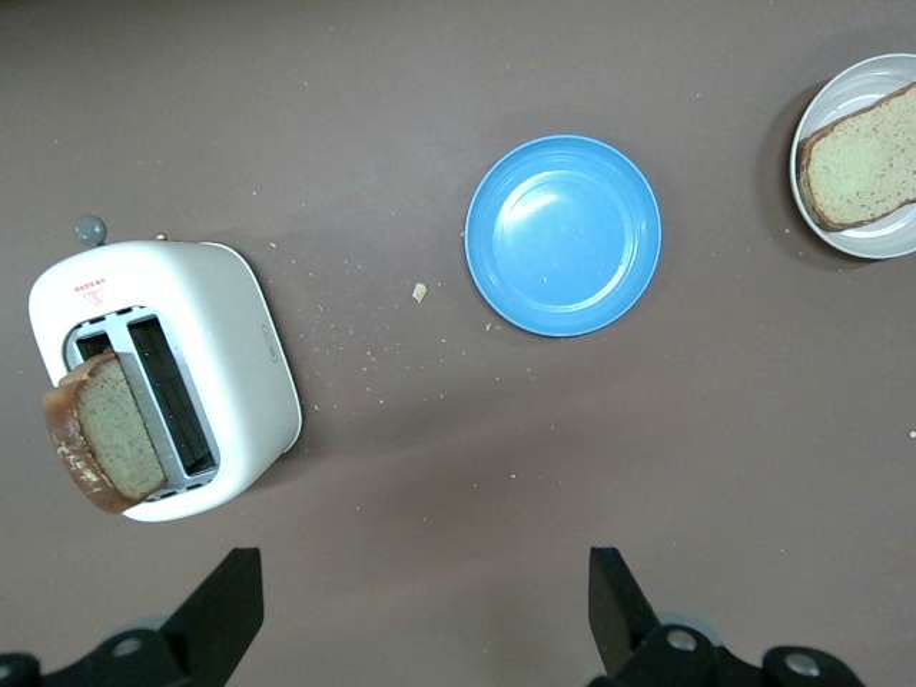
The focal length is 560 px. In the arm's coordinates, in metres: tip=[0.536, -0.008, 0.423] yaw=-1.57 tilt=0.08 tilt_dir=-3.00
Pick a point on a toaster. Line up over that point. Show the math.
Toaster: pixel (179, 308)
Spot straight below the gripper: (448, 340)
Gap right in the image ≈ -0.200 m
Gap up in the image ≈ 0.053 m
Image right, in the arm's axes = (cos(yaw), sin(yaw)) = (cos(-1.57), sin(-1.57)) = (0.001, -1.000)
Image up, in the arm's axes = (-sin(yaw), cos(yaw)) = (1.000, 0.001)
Move = gap right × image right + gap up × image up = -0.200 × (0.001, -1.000) + 0.053 × (1.000, 0.001) = (0.053, 0.200) m
Goal = tip + move = (0.536, -0.008) + (0.053, 0.200) = (0.589, 0.192) m
Length of the move = √(0.053² + 0.200²) = 0.207 m
Lined up to begin with (within 0.02 m)? 0.207 ≥ 0.02, so no
